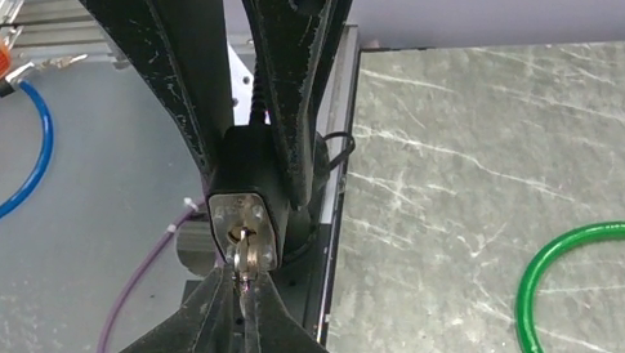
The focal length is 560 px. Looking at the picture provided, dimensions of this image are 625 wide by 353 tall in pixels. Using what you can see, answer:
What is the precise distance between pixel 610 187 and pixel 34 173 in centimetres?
58.6

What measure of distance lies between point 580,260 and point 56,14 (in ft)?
2.517

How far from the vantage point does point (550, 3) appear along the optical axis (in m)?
0.624

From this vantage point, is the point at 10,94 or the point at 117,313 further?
the point at 10,94

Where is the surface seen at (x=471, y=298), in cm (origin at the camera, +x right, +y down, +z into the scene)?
(13.0, 10.1, 47.0)

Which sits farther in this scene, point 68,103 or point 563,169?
point 68,103

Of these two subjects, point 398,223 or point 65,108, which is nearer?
point 398,223

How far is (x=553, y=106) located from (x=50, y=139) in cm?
55.1

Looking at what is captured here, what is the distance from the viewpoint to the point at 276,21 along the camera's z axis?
0.125 metres

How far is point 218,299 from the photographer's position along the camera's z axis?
115mm

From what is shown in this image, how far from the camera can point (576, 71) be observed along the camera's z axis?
60.3 cm

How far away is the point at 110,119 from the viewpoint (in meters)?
0.659

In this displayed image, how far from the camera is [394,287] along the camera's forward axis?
0.484 metres

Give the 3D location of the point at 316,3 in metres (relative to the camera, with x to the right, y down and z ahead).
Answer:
(0.000, -0.037, 0.122)

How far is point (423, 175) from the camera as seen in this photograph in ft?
1.807

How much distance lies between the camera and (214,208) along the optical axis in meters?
0.153

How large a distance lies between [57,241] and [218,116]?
467 mm

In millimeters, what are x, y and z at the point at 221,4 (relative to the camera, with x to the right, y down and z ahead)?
(-30, -55, 179)

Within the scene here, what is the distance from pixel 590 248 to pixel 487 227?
82mm

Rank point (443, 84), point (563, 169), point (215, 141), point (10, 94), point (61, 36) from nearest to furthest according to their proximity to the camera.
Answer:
point (215, 141), point (563, 169), point (443, 84), point (10, 94), point (61, 36)

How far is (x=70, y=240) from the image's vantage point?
0.559 m

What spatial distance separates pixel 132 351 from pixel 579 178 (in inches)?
20.24

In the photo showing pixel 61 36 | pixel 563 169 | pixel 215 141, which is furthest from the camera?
pixel 61 36
